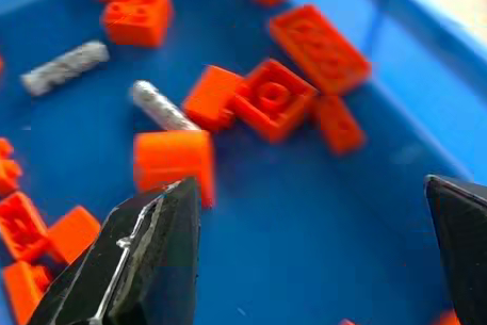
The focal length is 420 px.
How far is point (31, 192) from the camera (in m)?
0.206
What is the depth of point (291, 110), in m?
0.207
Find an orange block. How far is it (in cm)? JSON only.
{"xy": [168, 157], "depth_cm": 18.3}
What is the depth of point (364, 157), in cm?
21.3
